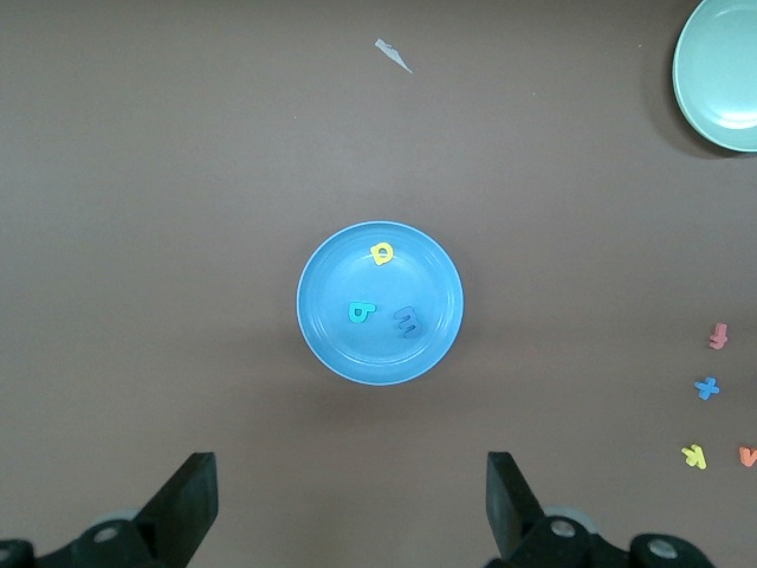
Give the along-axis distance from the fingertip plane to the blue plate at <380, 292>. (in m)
0.402

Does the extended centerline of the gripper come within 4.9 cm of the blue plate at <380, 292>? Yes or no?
yes

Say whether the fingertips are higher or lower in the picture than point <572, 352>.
lower

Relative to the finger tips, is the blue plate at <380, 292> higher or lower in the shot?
higher

